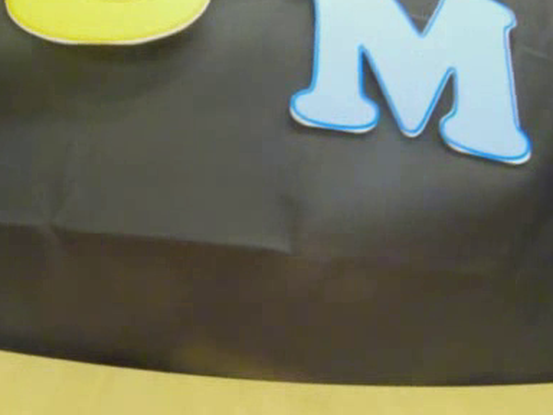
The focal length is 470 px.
### Say the depth of the spot at (393, 405). Give it in m. Answer in JSON.
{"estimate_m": 0.552}

### Quick one: depth of the spot at (213, 260)? Give it in m. Answer in JSON.
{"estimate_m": 0.593}

### Where along the depth axis is the spot at (300, 278), counting from the camera? Give it in m. Answer in JSON.
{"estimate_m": 0.614}

### How far away from the viewer does the spot at (359, 137) sit? Give it in m. Answer in JSON.
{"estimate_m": 0.641}

### What is the distance between the camera and the spot at (411, 153)? Give it in m. Answer in JSON.
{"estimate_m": 0.652}

### Looking at this photo, what's the depth of the spot at (19, 77)? Give it in m. Answer in JSON.
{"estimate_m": 0.557}

